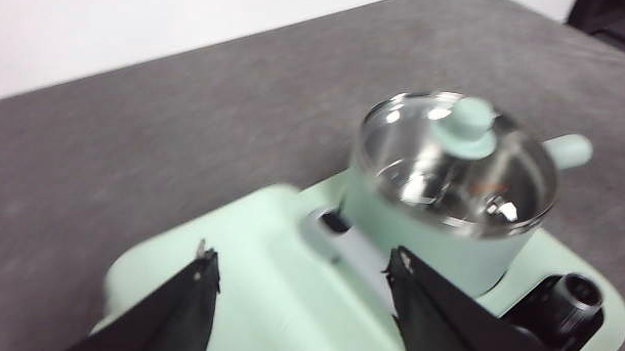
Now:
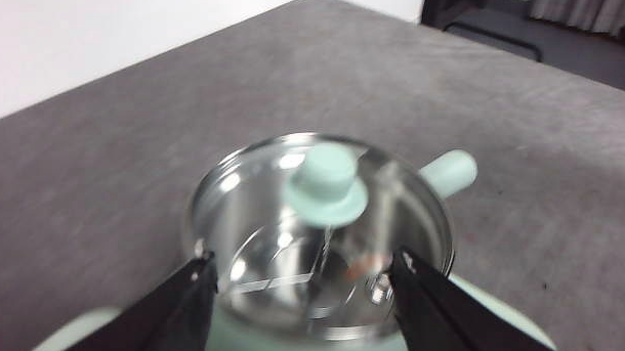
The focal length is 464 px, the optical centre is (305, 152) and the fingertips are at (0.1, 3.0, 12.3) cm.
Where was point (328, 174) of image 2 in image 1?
[472, 118]
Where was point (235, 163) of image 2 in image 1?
[400, 102]
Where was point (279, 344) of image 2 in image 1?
[412, 220]
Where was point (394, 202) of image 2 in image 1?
[510, 159]
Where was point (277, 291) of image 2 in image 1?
[406, 204]
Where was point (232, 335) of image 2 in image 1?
[381, 208]
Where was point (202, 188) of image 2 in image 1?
[371, 114]
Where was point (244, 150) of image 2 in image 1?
[407, 95]
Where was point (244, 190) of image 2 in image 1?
[399, 127]
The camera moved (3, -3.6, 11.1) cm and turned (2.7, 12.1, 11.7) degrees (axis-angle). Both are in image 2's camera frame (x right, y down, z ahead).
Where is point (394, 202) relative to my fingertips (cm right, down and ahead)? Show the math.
Same point in image 1: (510, 159)
Lens distortion: small
Without the rotation = (510, 159) rotated by (-2.7, -12.1, -11.7) degrees = (402, 150)
Parallax in y = 150 − 202 = -52 px
Pixels from centre = 150 − 152 = -2 px
Depth = (focal length × move down − pixels from centre × move ahead) ÷ parallax = (464 × (-3.6) − (-2) × 11.1) ÷ (-52) = (-1670.4 − (-22.2)) ÷ (-52) = -1648.2 ÷ (-52) = 31.7 cm
Right of the camera = (x − centre x) × depth ÷ focal length = (394 − 305) × 31.7 ÷ 464 = 6.1 cm
Down from the camera = (y − centre y) × depth ÷ focal length = (202 − 152) × 31.7 ÷ 464 = 3.4 cm
Offset = (right, down, depth) − fingertips = (6.1, 3.4, 31.7) − (0.1, 3.0, 12.3) = (6.0, 0.4, 19.4) cm
Between the fingers? no
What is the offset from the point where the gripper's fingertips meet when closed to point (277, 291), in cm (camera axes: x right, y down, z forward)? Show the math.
Same point in image 1: (406, 204)
Lens distortion: small
Without the rotation = (406, 204) rotated by (-2.7, -12.1, -11.7) degrees = (318, 213)
Parallax in y = 213 − 291 = -78 px
Pixels from centre = 213 − 152 = 61 px
Depth = (focal length × move down − pixels from centre × move ahead) ÷ parallax = (464 × (-3.6) − 61 × 11.1) ÷ (-78) = (-1670.4 − 677.1) ÷ (-78) = -2347.5 ÷ (-78) = 30.1 cm
Right of the camera = (x − centre x) × depth ÷ focal length = (277 − 305) × 30.1 ÷ 464 = -1.8 cm
Down from the camera = (y − centre y) × depth ÷ focal length = (291 − 152) × 30.1 ÷ 464 = 9.0 cm
Offset = (right, down, depth) − fingertips = (-1.8, 9.0, 30.1) − (0.1, 3.0, 12.3) = (-1.9, 6.0, 17.8) cm
Between the fingers? no
